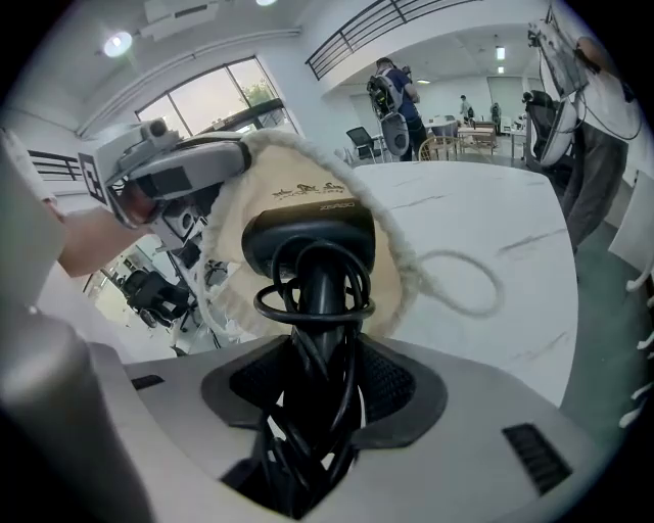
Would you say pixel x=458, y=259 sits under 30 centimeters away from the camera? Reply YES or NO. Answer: YES
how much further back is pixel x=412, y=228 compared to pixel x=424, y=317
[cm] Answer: 10.0 centimeters.
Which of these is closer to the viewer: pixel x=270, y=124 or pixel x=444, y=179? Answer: That would be pixel x=444, y=179.
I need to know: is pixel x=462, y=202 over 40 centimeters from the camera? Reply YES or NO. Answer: NO
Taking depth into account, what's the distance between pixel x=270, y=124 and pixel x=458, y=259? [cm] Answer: Just about 517.5 centimeters.
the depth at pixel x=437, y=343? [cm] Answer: It's 11.7 centimeters away.
